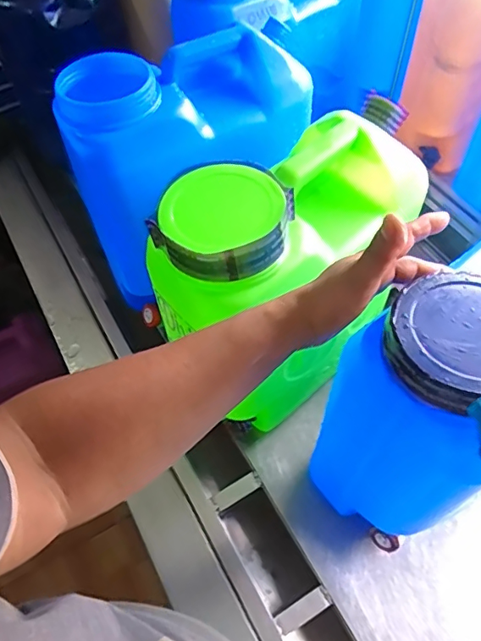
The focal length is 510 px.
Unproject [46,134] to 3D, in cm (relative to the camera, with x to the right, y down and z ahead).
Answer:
(-53.3, -51.0, 139.4)

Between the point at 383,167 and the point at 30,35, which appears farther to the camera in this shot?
the point at 30,35

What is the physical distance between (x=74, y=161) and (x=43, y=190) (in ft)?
1.964

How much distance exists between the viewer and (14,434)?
32.0 cm

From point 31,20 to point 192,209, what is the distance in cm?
77.3

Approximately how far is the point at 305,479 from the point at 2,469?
0.563 metres

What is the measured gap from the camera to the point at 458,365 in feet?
1.196

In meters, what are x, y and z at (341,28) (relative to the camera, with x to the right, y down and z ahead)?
(0.185, -0.534, 0.928)

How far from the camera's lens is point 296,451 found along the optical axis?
31.27 inches

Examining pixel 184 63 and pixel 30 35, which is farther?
pixel 30 35

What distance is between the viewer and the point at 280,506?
0.743 metres

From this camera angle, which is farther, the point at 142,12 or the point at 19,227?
the point at 19,227

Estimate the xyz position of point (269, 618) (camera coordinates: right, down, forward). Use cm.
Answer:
(3.8, 39.1, 66.7)

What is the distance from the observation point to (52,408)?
0.328m

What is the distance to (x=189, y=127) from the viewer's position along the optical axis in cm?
64.2

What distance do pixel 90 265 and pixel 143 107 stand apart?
22.24 inches

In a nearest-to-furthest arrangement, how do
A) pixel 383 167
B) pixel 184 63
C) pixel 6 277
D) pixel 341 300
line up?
pixel 341 300
pixel 383 167
pixel 184 63
pixel 6 277

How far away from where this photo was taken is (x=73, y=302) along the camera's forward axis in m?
1.024

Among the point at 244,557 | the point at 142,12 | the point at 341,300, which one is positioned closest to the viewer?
the point at 341,300

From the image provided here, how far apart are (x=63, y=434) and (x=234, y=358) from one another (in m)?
0.126

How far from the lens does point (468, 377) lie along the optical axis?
35.4 centimetres

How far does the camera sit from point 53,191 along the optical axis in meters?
1.191

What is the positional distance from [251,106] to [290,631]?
0.706m
